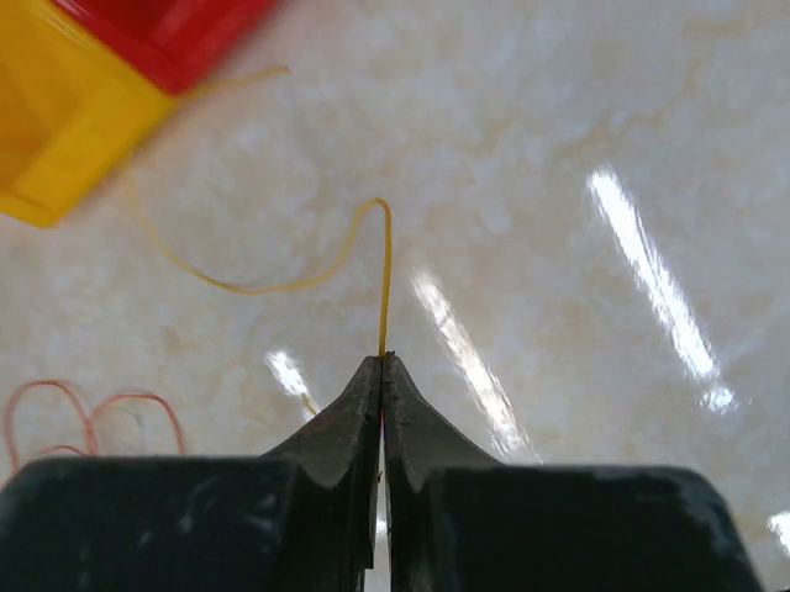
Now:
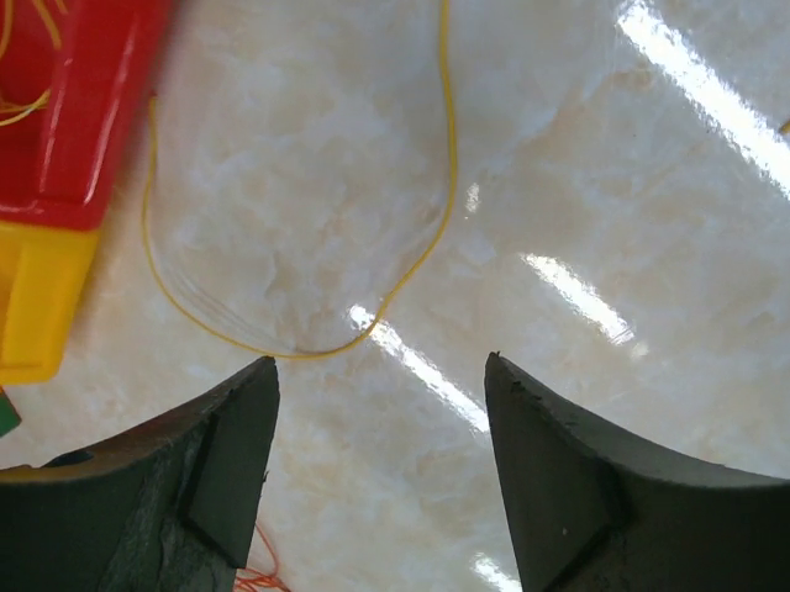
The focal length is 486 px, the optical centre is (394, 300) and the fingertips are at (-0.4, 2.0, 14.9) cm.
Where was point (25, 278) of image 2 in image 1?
[94, 109]
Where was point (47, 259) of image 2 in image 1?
[124, 102]
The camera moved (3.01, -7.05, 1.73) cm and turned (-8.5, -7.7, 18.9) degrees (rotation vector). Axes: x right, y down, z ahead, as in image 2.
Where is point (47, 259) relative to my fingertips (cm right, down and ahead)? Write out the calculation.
Match in image 1: (124, 102)
Lens distortion: small
With the camera's turn undone = (124, 102) rotated by (8.5, 7.7, -18.9) degrees = (132, 121)
Shift in y = 121 - 259 = -138 px
Pixels from centre = 121 - 300 = -179 px
Depth = (focal length * move down - pixels from centre * move ahead) / shift = (486 * (-7.05) - (-179) * 1.73) / (-138) = (-3426.3 - (-309.67)) / (-138) = -3116.63 / (-138) = 22.6 cm
Right of the camera ~ -16.4 cm
Down from the camera ~ -1.9 cm
Offset = (right, down, depth) - fingertips = (-16.4, -1.9, 22.6) - (-0.4, 2.0, 14.9) = (-16.0, -3.9, 7.7) cm
Would the fingertips close on that exact spot? no
